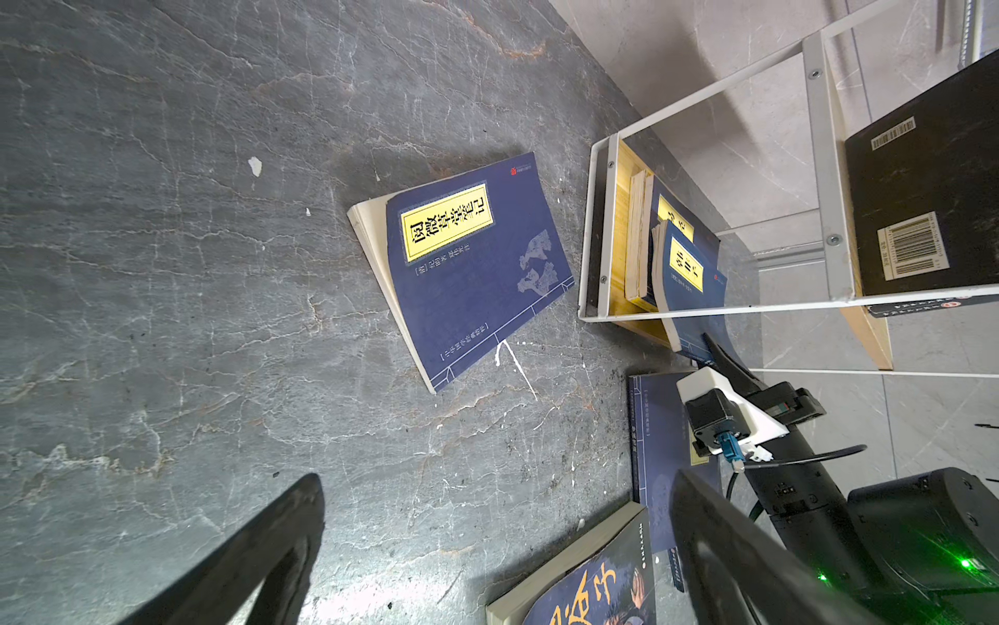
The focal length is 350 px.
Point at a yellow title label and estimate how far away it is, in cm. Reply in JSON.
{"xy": [438, 222], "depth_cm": 24.9}
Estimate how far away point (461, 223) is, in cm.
26.9
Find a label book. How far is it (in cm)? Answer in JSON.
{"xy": [594, 584], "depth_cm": 31.6}
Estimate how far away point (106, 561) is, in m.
0.149
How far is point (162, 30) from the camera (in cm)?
18.1
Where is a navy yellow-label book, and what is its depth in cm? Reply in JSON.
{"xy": [476, 257], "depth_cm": 28.0}
